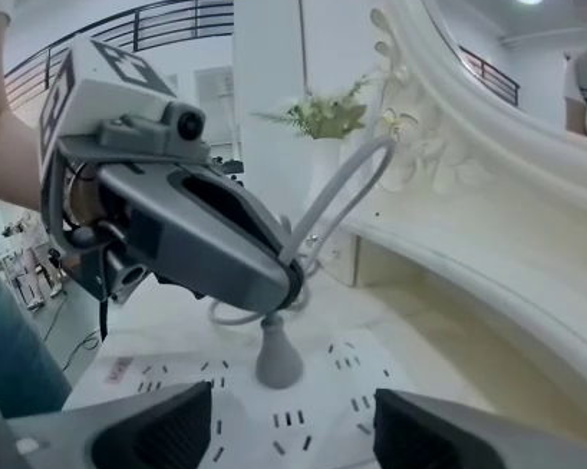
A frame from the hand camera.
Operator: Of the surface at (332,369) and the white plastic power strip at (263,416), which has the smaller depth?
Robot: white plastic power strip at (263,416)
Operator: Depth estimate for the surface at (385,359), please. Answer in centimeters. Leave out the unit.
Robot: 12.0
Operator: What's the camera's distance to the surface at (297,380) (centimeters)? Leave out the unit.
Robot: 10.9
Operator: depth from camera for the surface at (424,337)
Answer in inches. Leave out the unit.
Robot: 6.6
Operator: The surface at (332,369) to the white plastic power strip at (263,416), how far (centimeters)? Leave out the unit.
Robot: 5.1
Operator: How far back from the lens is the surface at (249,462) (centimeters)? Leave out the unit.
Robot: 6.3
